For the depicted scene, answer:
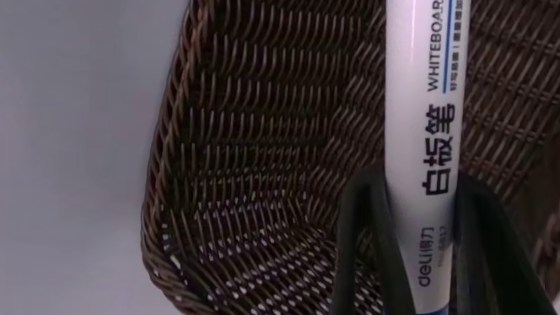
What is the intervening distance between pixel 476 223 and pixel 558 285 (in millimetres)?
99

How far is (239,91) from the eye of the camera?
11.43 inches

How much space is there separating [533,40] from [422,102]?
185mm

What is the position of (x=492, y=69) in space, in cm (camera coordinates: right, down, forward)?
(11.0, -4.6, 27.2)

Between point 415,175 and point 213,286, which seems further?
point 213,286

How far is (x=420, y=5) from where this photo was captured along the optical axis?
0.098 m

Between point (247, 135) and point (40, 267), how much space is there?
0.122 meters

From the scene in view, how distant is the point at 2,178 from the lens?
255 mm

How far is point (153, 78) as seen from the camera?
27.6 centimetres

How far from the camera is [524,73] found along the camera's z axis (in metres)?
0.259

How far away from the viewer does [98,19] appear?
0.807 feet

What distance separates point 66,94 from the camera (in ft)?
0.832

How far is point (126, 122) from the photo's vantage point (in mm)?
279

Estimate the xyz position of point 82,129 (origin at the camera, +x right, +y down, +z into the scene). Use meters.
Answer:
(-0.087, -0.012, 0.267)

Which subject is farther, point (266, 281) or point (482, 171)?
point (266, 281)

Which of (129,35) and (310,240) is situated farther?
(310,240)

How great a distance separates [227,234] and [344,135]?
9.3cm

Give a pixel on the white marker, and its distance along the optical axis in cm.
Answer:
[429,66], 10.1 cm
